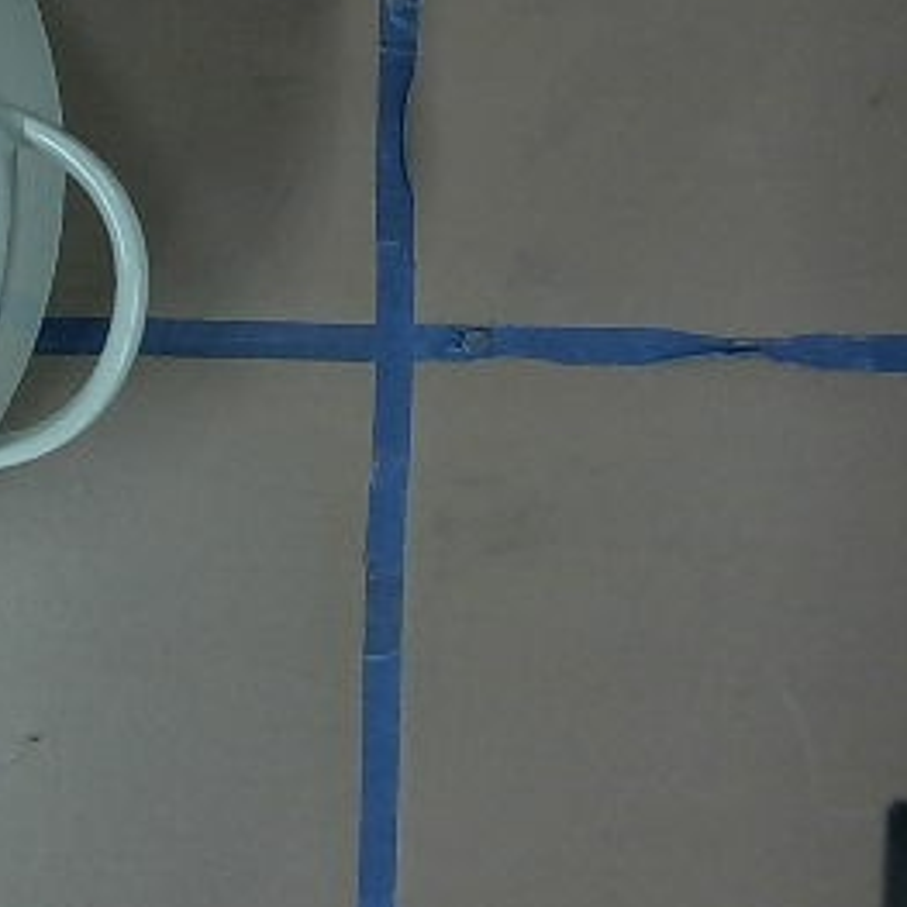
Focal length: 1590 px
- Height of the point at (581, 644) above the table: 0mm
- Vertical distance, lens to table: 417mm
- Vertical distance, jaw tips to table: 260mm
